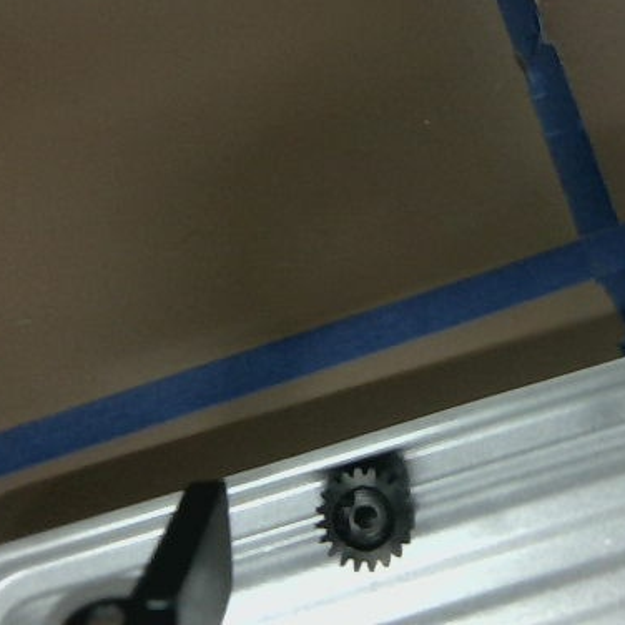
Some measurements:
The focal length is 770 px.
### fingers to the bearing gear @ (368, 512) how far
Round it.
2 centimeters

